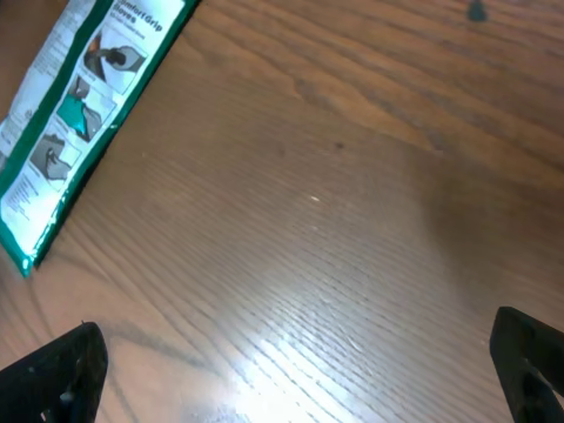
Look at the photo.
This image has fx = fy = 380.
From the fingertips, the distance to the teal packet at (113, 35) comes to 11.8 inches.
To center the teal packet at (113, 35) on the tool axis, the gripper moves 5.5 inches to the left and 2.8 inches up.
